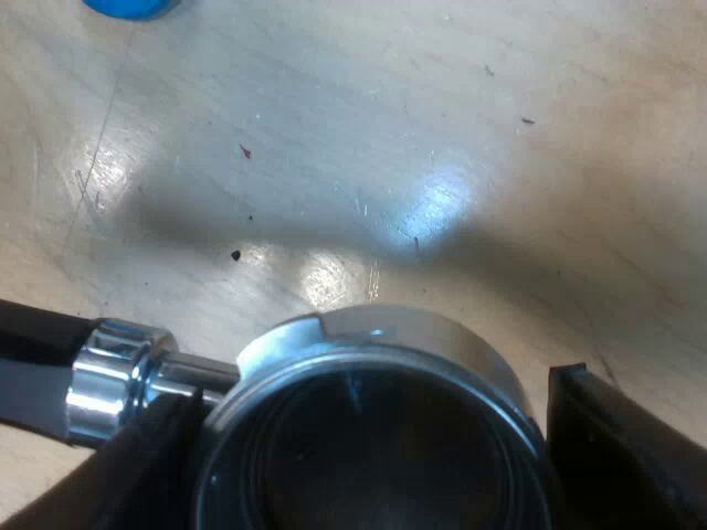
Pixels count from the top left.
Q1. The wooden table @ (x=441, y=209) is how far from the camera, in centimeters? A rough figure will do.
A1. 24 cm

Q2. Pixel (x=251, y=175) is how far from the camera, in centimeters? A rough figure will do.
A2. 25 cm

Q3. Pixel (x=307, y=116) is how far from the camera, in centimeters? A rough figure will do.
A3. 24 cm

Q4. Pixel (x=227, y=226) is how far from the camera, in centimeters? A rough figure will do.
A4. 25 cm

Q5. Pixel (x=154, y=203) is how far from the camera, in centimeters? A rough figure will do.
A5. 26 cm

Q6. Pixel (x=529, y=144) is how far from the camera, in centimeters? A rough figure will do.
A6. 23 cm

Q7. Say whether pixel (x=647, y=80) is located less than 27 cm from the camera that shot this. Answer yes or no.
A7. yes

Q8. Does pixel (x=348, y=202) fall at a range of less than 40 cm from the camera? Answer yes or no.
A8. yes

